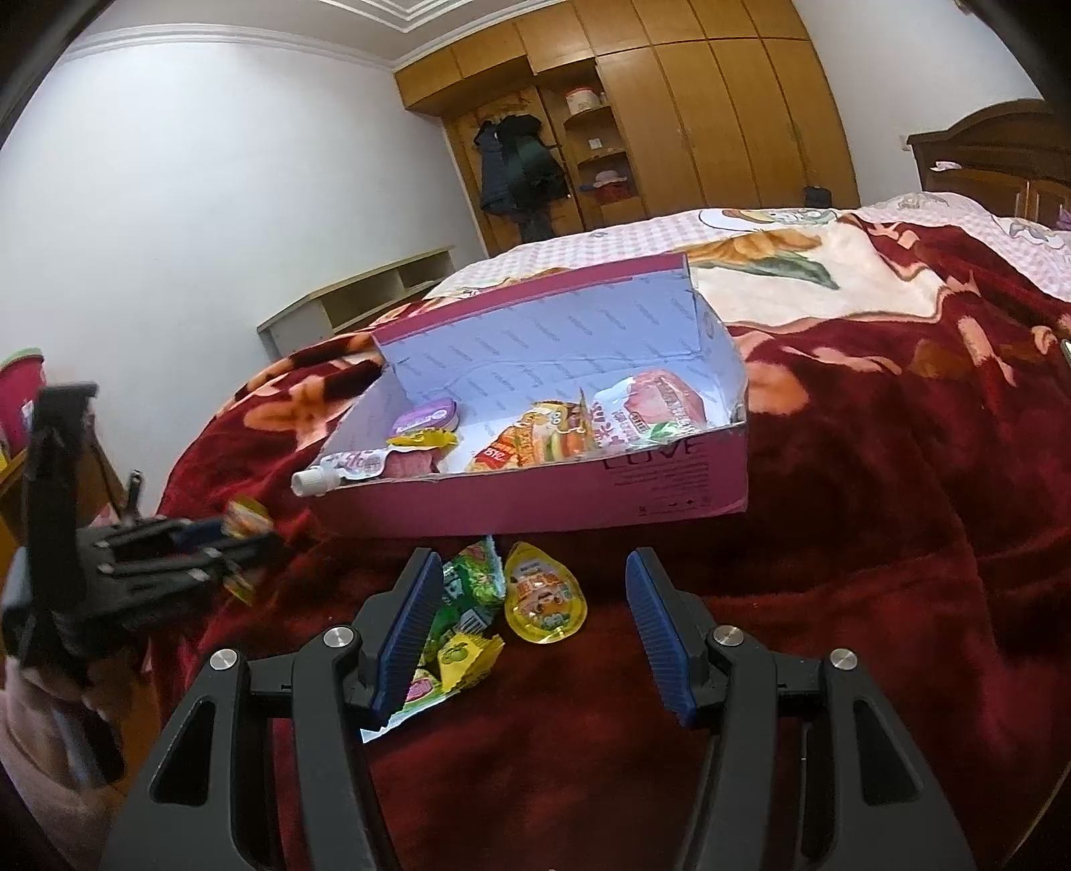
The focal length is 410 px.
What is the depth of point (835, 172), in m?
1.721
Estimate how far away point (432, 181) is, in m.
2.564
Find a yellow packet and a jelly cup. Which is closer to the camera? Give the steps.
Yellow packet: at (469, 660), depth ≈ 15.4 cm
Jelly cup: at (541, 597), depth ≈ 17.9 cm
Comparison: 15.4 < 17.9
Closer: yellow packet
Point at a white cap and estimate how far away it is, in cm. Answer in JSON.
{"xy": [312, 482], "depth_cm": 21.3}
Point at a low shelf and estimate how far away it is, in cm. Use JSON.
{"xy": [355, 302], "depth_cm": 154.7}
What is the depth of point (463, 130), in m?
2.719
